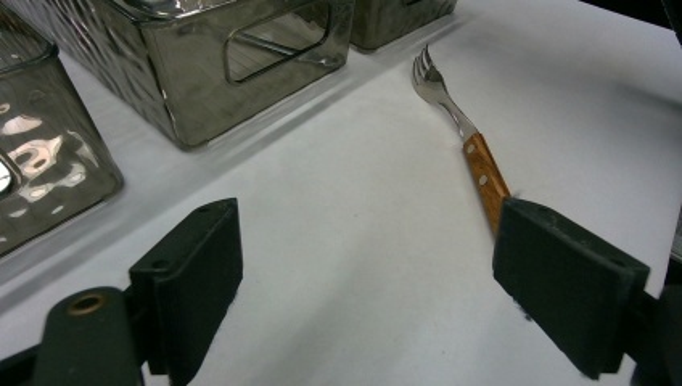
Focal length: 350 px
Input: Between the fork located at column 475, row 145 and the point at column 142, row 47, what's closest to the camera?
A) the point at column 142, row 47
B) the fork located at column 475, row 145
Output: A
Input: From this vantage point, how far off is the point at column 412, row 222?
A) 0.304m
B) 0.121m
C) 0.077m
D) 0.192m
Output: D
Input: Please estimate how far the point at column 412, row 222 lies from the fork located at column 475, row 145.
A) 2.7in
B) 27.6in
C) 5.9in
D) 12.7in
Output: A
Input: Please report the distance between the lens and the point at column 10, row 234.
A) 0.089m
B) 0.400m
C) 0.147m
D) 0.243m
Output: C
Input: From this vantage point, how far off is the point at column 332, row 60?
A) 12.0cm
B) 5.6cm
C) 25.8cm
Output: C
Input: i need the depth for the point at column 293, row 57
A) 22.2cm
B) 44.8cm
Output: A
